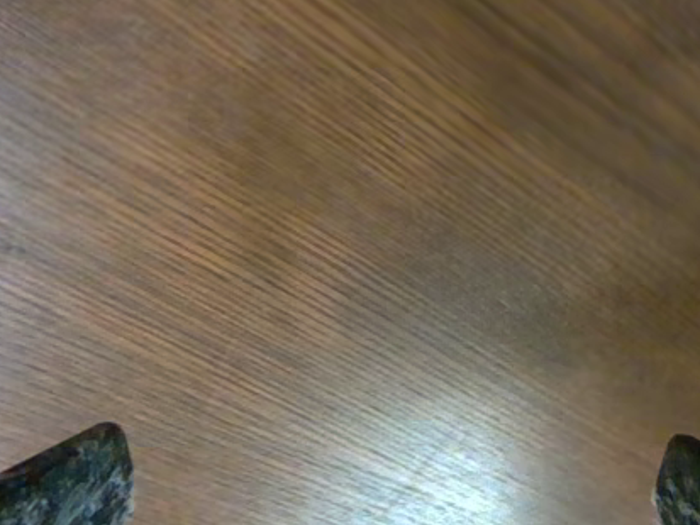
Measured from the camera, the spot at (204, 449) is 15.2 centimetres away.
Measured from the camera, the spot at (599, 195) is 13.3 centimetres away.
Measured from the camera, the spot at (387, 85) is 12.3 centimetres away.
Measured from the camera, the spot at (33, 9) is 11.8 centimetres away.
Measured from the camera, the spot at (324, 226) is 13.3 centimetres away.
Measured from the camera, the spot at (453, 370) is 14.7 centimetres away.
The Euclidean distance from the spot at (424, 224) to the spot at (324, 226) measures 2.4 centimetres.
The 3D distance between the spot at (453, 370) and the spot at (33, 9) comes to 12.5 centimetres.
